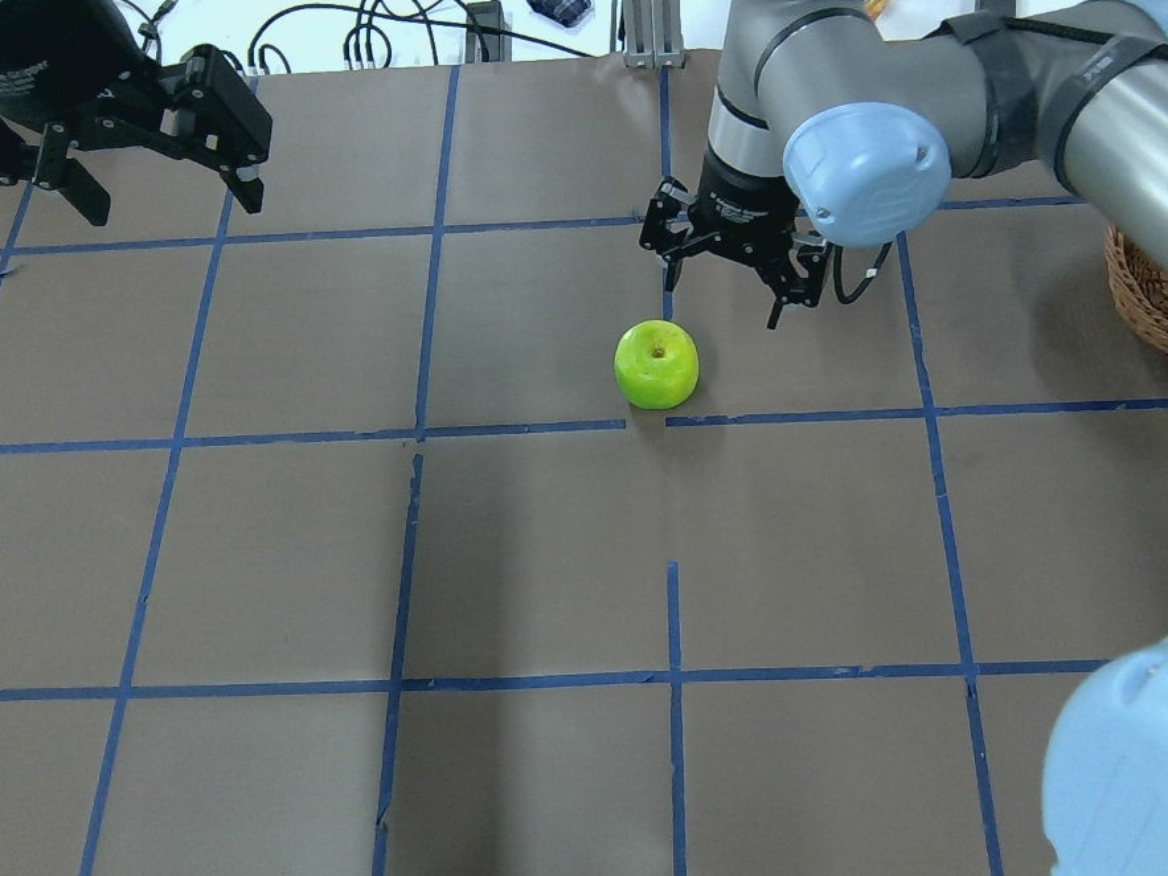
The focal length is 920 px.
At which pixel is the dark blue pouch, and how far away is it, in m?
(565, 4), 1.210 m
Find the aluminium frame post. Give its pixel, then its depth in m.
(652, 32), 1.023 m
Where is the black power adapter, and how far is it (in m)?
(488, 29), 1.179 m
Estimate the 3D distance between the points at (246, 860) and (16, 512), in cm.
41.2
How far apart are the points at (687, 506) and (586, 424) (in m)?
0.129
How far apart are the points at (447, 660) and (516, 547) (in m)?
0.115
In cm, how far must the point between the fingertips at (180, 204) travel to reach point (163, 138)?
8.2
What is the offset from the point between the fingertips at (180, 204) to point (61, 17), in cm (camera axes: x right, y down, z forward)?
2.5, -4.2, -14.9
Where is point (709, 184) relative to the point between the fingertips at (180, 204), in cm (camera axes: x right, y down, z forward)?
31.7, -3.9, 10.1
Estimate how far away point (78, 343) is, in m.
0.958
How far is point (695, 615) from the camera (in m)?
0.803
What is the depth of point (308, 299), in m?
0.965
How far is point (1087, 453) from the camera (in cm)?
84.8
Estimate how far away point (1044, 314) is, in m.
0.907
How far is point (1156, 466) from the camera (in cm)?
83.9
